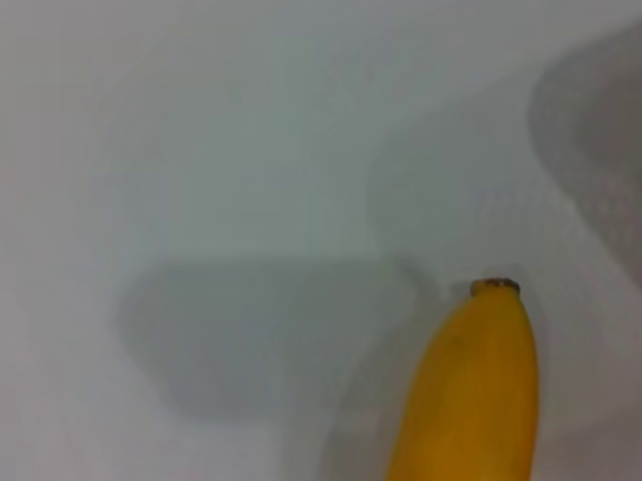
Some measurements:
[request] Please report the distance between the lens and the spot at pixel 604,470. (Unit: cm)
[reply] 21.7cm
[request] At what distance from the camera does the spot at pixel 154,265 appear (cm)?
[reply] 24.2cm
[request] distance camera the spot at pixel 248,285
(Unit: cm)
[reply] 23.9cm
[request] How far is the spot at pixel 604,470 away from the spot at pixel 248,285 (cm)?
[reply] 12.3cm
